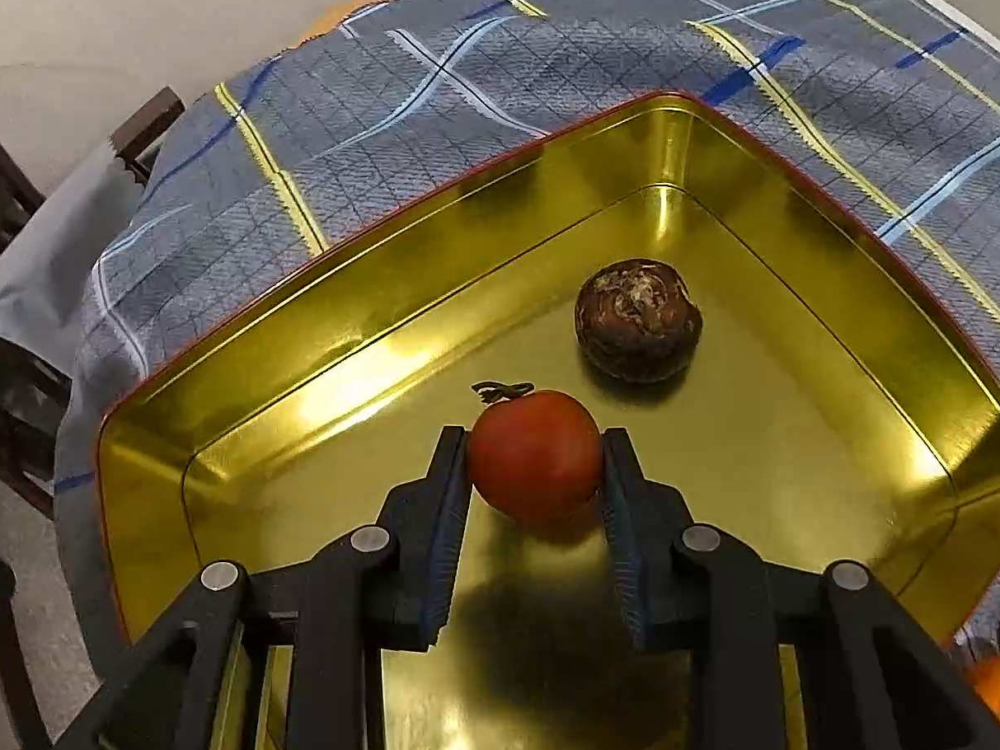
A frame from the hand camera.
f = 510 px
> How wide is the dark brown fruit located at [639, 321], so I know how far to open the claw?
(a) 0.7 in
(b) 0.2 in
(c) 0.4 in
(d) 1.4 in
d
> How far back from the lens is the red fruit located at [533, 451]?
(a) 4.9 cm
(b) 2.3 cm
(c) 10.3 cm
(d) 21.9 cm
c
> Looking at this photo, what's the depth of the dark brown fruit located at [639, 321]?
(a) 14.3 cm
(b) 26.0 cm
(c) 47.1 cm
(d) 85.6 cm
a
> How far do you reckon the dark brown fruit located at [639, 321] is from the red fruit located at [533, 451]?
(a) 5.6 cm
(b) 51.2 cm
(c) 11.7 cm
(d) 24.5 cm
a
